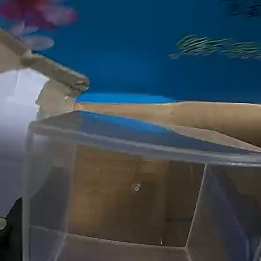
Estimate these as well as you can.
> Okay, how far behind the spot at pixel (15, 224) does the open blue cardboard carton at (178, 11) sit, in cm? Answer in a sentence.
The depth of the open blue cardboard carton at (178, 11) exceeds that of the spot at pixel (15, 224) by 2.2 centimetres.
> what is distance between the spot at pixel (84, 181) and the open blue cardboard carton at (178, 11)
(Unit: cm) Answer in a sentence.
The spot at pixel (84, 181) and the open blue cardboard carton at (178, 11) are 11.1 centimetres apart.
> Estimate depth: the spot at pixel (179, 100). (Unit: cm) Answer in a sentence.
From the look of it, the spot at pixel (179, 100) is 18.2 centimetres from the camera.
> How far does the spot at pixel (230, 40) sit from the spot at pixel (74, 26), in cm? Answer in a sentence.
Taking depth into account, the spot at pixel (74, 26) and the spot at pixel (230, 40) are 7.7 centimetres apart.
> Which sits in front relative to the camera, the spot at pixel (84, 181) or the spot at pixel (74, 26)? Answer in a sentence.
Between the spot at pixel (84, 181) and the spot at pixel (74, 26), the one more in the foreground is the spot at pixel (74, 26).
